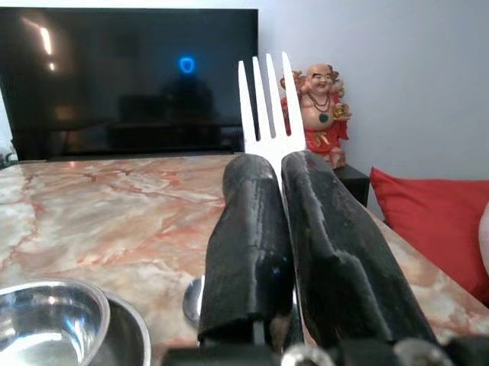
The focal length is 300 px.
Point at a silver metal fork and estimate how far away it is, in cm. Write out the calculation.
Location: (279, 145)
Edges: (243, 131), (302, 122)
Apparent span = sqrt((302 - 243)^2 + (131 - 122)^2) = 60 px
Real span: about 2.2 cm
Distance = focal length * real span / apparent span = 300 * 2.2 / 60 = 11.0 cm
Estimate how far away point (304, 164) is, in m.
0.080
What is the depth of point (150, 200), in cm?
50.7
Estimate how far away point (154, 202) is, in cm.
49.9
